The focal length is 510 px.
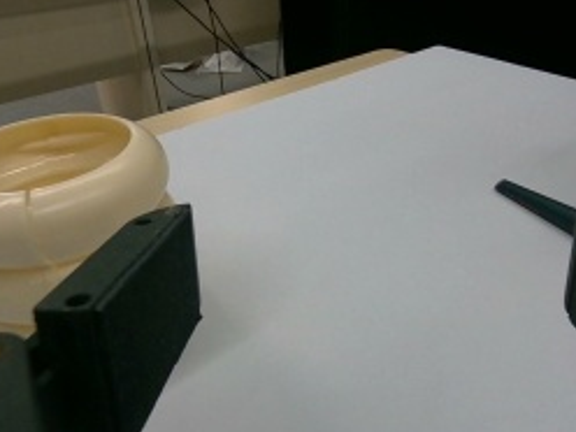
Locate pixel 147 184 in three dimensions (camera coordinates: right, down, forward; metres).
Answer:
(-0.064, -0.015, 0.243)

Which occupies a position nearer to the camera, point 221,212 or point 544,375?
point 544,375

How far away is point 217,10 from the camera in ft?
5.04

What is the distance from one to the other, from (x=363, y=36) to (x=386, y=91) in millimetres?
924

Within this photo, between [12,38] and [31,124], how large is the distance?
4.437ft

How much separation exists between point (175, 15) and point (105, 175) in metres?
1.45

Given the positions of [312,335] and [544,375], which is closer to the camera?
[544,375]

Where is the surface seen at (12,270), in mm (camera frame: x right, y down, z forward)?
(-113, 22, 223)

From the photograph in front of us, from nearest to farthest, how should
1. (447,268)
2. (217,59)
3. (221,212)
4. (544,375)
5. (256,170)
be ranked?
(544,375) → (447,268) → (221,212) → (256,170) → (217,59)

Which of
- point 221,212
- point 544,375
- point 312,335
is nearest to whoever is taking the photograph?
point 544,375

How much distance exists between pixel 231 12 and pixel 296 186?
51.87 inches

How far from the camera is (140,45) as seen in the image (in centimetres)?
155.0

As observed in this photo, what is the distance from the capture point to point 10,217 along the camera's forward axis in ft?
0.68

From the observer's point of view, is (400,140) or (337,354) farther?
(400,140)

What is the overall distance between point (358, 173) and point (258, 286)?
147mm

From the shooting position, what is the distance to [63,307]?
0.07 meters

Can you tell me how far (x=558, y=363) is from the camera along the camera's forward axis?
241 millimetres

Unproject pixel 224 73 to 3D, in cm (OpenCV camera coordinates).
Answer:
(-21.9, -50.1, 178.2)

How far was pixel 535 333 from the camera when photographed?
25.8 cm

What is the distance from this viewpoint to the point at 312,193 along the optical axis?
0.39 metres

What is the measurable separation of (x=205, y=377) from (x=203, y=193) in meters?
0.17

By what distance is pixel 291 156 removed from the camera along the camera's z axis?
0.44m

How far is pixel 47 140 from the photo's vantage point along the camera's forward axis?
0.945 feet
